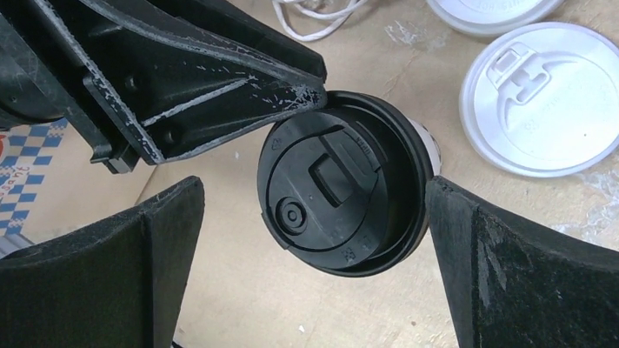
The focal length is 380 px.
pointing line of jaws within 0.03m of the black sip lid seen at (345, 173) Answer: yes
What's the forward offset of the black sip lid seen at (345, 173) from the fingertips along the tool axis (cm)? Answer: Something like 0.8cm.
